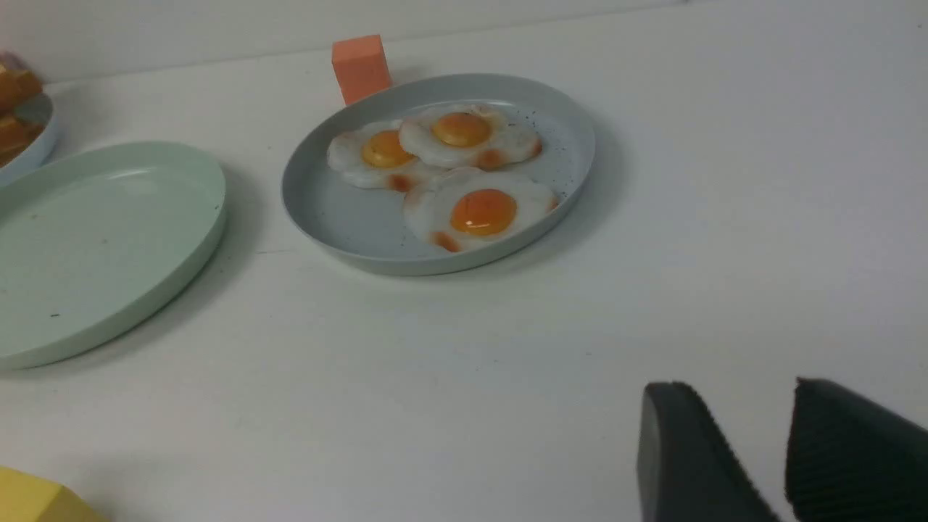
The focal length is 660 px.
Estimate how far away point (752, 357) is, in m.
0.280
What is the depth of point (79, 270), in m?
0.385
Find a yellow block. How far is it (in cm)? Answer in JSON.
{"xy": [35, 500], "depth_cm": 23.6}
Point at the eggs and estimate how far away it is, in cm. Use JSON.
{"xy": [482, 210], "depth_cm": 35.8}
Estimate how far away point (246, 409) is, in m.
0.299
